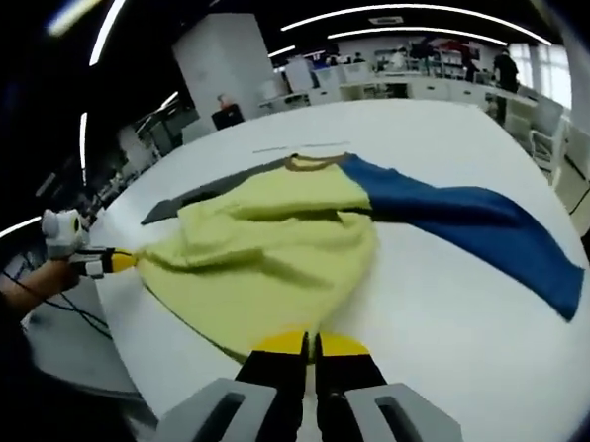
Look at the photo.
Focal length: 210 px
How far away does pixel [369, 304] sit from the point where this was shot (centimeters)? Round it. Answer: That's 16 centimeters.
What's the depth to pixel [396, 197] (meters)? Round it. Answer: Roughly 0.22 meters.
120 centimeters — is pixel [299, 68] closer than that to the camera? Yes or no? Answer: No
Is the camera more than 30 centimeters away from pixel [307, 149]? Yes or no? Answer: Yes
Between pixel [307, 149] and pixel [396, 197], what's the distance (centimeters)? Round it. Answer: ~30 centimeters
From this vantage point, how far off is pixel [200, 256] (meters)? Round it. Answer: Depth: 0.25 meters.
